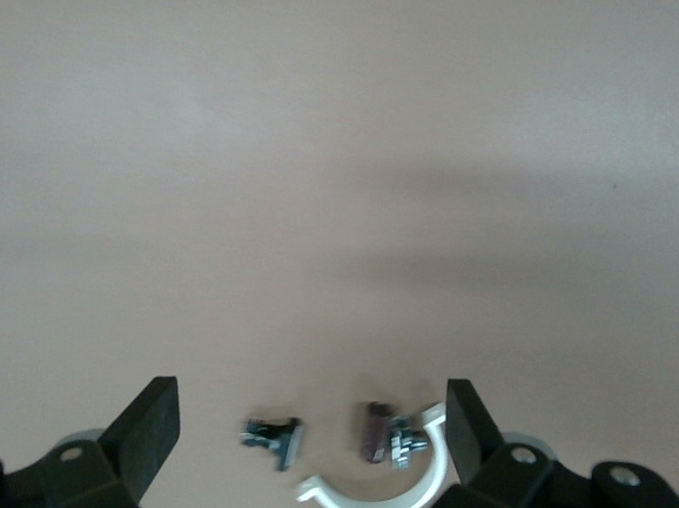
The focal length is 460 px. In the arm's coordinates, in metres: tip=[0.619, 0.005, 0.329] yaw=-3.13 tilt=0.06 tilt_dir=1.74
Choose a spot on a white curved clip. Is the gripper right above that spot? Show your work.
White curved clip: at (315, 488)
Spot straight below the gripper: (328, 246)
Gap right in the image: about -0.022 m
Gap up in the image: about -0.287 m
Image right, in the arm's axes = (cos(yaw), sin(yaw)) = (cos(-3.13), sin(-3.13)) = (-1.000, -0.012)
Image up, in the arm's axes = (-sin(yaw), cos(yaw)) = (0.012, -1.000)
Move = gap right * image right + gap up * image up = -0.022 * (-1.000, -0.012) + (-0.287) * (0.012, -1.000) = (0.019, 0.287) m
Target = tip + move = (0.619, 0.005) + (0.019, 0.287) = (0.638, 0.292) m
Distance to move = sqrt(0.019^2 + 0.287^2) = 0.288 m
Lined up (within 0.02 m)? 0.288 >= 0.02, so no
